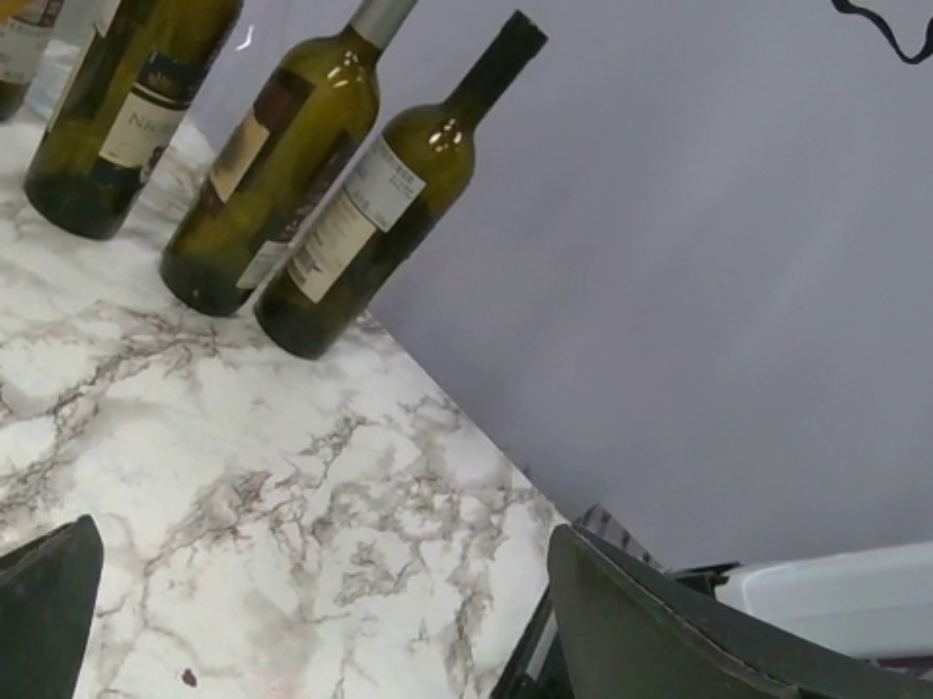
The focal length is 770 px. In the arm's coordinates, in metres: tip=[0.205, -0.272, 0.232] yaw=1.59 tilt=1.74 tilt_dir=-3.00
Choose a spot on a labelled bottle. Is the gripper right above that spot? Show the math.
Labelled bottle: at (162, 28)
Where the gripper would land: below the image
Gap right in the image ≈ -0.103 m
Gap up in the image ≈ 0.413 m
Image right, in the arm's axes = (cos(yaw), sin(yaw)) = (cos(1.59), sin(1.59)) = (-0.019, 1.000)
Image up, in the arm's axes = (-sin(yaw), cos(yaw)) = (-1.000, -0.019)
Move = gap right × image right + gap up × image up = -0.103 × (-0.019, 1.000) + 0.413 × (-1.000, -0.019) = (-0.411, -0.111) m
Goal = tip + move = (0.205, -0.272) + (-0.411, -0.111) = (-0.206, -0.383) m
Distance to move = √((-0.411)² + (-0.111)²) = 0.426 m
Lined up (within 0.02 m)? 0.426 ≥ 0.02, so no
